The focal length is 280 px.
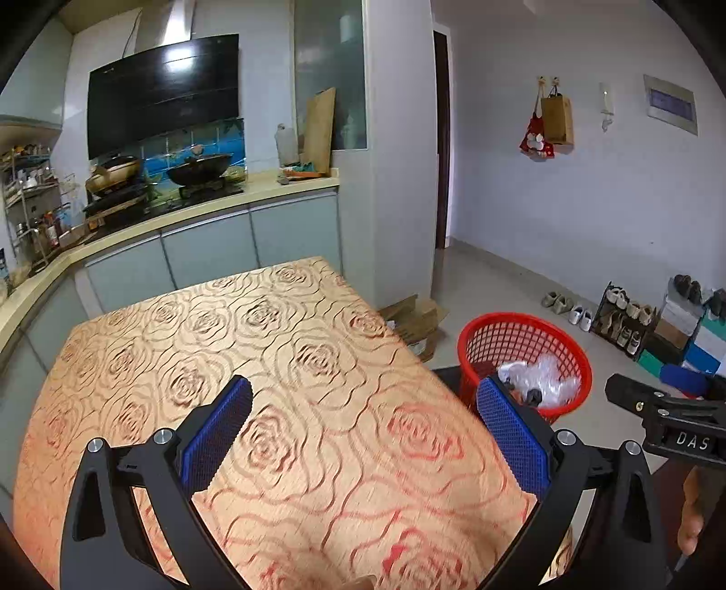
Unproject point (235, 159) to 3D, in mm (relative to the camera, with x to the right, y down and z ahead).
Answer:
(-701, -781, 1287)

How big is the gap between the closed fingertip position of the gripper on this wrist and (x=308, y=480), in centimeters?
14.5

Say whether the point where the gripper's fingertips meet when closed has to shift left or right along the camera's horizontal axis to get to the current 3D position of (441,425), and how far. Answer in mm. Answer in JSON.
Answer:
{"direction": "right", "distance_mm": 77}

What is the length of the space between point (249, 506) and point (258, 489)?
0.019 meters

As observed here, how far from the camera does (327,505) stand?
181 mm

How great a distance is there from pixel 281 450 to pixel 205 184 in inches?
48.82

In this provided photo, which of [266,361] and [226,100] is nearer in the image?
[266,361]

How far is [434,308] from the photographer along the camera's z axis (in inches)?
46.37

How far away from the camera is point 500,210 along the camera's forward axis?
76.35 inches

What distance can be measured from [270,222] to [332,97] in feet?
1.926

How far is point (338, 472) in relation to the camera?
209 millimetres

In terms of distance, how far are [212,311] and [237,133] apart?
1.293m

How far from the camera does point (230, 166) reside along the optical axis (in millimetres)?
1283

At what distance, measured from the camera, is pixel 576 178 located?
4.222 ft

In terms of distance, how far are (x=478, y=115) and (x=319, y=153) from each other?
1.525 m

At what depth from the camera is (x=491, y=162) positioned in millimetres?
1826

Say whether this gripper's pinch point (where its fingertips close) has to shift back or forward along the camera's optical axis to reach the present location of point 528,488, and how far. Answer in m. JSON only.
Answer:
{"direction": "back", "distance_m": 0.073}

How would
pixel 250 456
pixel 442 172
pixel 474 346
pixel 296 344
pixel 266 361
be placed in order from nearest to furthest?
1. pixel 250 456
2. pixel 266 361
3. pixel 296 344
4. pixel 474 346
5. pixel 442 172

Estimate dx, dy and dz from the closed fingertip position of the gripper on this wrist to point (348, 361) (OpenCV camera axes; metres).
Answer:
(-0.017, 0.037, 0.202)

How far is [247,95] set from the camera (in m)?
1.123

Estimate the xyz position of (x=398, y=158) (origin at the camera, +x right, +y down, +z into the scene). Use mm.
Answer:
(126, -511, 903)

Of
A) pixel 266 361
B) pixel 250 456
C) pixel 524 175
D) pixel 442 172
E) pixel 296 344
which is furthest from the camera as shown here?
pixel 442 172

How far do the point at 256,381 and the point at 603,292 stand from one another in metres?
2.047

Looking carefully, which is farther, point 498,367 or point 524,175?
point 524,175

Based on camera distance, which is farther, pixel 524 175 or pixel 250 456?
pixel 524 175

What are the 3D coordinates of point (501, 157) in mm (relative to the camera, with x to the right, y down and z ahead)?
(1047, -1090, 1729)

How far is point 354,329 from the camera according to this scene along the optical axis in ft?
1.265
